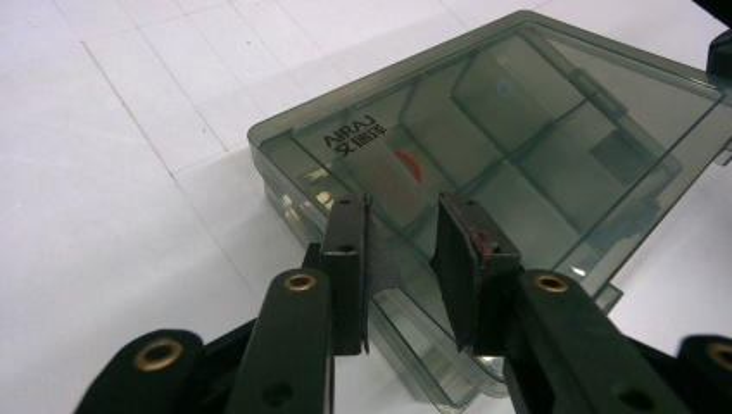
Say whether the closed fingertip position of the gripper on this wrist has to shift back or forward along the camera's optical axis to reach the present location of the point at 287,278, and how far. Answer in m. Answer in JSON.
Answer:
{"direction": "back", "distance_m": 0.042}

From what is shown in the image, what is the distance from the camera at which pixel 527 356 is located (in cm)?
6.7

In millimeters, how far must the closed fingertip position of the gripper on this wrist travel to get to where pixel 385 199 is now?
47

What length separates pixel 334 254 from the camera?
7.6 cm

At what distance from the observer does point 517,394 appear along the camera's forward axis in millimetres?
68

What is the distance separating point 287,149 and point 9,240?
0.413 ft

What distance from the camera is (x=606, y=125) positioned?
216mm

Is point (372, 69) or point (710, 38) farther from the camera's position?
point (710, 38)

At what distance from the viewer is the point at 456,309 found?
8.7cm

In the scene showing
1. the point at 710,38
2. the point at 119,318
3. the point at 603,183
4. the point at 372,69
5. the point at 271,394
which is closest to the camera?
the point at 271,394

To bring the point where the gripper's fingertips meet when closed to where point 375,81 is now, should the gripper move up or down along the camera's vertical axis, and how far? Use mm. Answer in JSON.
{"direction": "up", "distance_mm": 70}

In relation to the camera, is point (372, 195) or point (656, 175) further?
point (656, 175)

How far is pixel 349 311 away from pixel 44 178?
0.592 feet

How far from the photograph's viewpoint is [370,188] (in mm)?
159

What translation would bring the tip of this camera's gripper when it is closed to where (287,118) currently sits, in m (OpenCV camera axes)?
(-0.045, -0.047, 0.053)

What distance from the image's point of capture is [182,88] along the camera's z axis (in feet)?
0.698

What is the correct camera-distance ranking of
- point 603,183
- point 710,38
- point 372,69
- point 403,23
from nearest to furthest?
point 603,183
point 372,69
point 403,23
point 710,38

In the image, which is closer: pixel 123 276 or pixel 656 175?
pixel 123 276

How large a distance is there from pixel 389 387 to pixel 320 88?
173 mm

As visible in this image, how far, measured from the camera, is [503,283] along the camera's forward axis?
77 mm

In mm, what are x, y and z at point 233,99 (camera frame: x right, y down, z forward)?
(-77, -63, 217)

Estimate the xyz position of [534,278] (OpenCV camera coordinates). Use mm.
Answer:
(32, 14, 72)

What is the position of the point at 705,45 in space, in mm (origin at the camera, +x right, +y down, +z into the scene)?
(334, -160, 368)

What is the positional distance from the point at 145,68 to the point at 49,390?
0.547 feet

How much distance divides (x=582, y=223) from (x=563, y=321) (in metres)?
0.136

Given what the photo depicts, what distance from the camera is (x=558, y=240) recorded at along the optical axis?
0.555 ft

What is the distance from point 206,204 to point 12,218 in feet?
0.260
